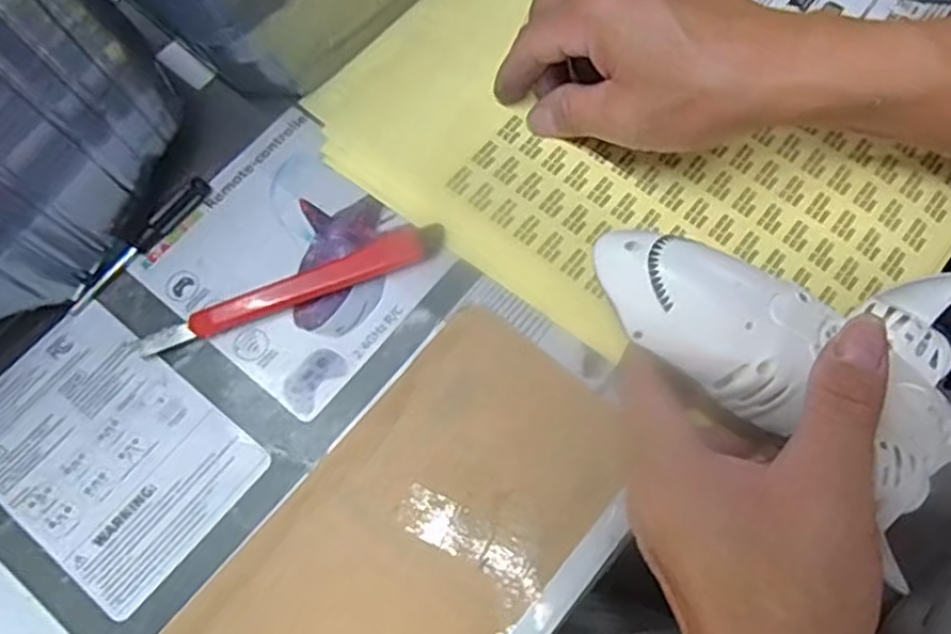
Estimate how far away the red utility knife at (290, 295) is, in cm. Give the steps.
Edges: (136, 345), (444, 232)
Real span across the line of sight ~ 15.8 cm
Span in pixels = sqrt((444 - 136)**2 + (345 - 232)**2) = 328 px
Focal length ~ 740 px
Depth = focal length * real span / span in pixels = 740 * 15.8 / 328 = 35.6 cm
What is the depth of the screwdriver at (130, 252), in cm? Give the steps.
Edges: (70, 311), (206, 181)
Real span across the line of sight ~ 9.2 cm
Span in pixels = sqrt((206 - 70)**2 + (311 - 181)**2) = 188 px
Depth = focal length * real span / span in pixels = 740 * 9.2 / 188 = 36.2 cm
